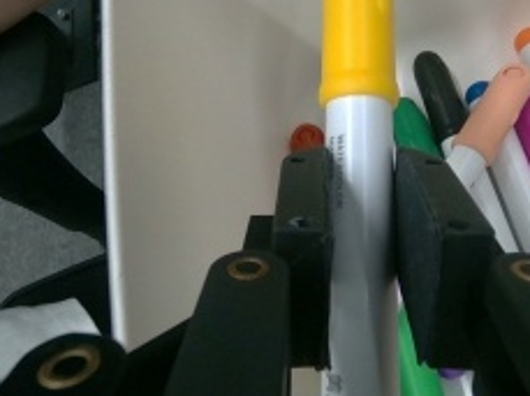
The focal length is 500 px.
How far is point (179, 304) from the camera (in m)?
0.108
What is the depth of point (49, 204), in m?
0.445
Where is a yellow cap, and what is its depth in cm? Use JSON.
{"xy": [359, 33], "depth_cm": 10.8}
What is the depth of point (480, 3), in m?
0.220
